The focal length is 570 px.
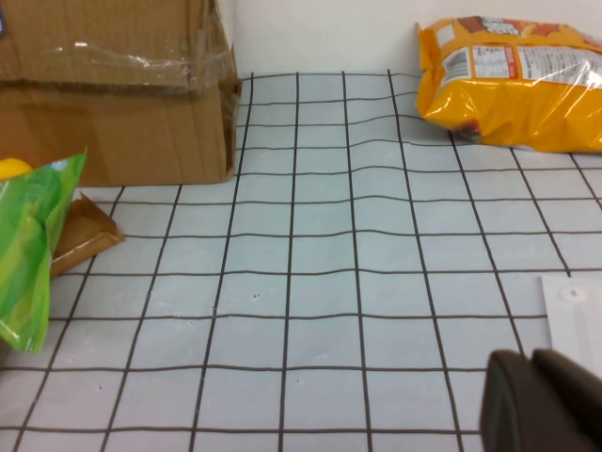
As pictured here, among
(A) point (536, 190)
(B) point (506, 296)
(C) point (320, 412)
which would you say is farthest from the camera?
(A) point (536, 190)

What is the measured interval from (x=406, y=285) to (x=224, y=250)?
135mm

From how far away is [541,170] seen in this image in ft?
1.61

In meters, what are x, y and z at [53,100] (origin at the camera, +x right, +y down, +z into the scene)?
(-0.178, -0.100, 0.417)

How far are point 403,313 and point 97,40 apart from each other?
0.884 feet

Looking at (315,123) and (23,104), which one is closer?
(23,104)

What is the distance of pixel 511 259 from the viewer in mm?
413

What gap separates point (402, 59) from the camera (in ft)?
2.03

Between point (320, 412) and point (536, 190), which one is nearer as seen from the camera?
point (320, 412)

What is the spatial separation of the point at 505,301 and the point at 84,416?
0.889 ft

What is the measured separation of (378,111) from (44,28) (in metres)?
0.31

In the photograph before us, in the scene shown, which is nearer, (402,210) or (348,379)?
(348,379)

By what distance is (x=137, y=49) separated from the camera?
1.256 feet

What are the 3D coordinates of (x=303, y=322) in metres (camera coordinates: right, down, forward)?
(0.003, 0.055, 0.371)

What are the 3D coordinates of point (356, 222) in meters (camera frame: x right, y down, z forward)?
(0.044, -0.012, 0.443)

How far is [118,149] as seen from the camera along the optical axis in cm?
45.2

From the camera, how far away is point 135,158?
0.46 metres

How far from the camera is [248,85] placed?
608 millimetres

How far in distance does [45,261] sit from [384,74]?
42.5 cm

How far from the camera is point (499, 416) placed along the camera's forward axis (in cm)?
10.7

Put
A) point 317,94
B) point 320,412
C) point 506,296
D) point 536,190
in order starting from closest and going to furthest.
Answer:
point 320,412
point 506,296
point 536,190
point 317,94

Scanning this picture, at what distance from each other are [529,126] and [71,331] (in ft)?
1.30

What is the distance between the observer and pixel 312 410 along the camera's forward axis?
0.32m
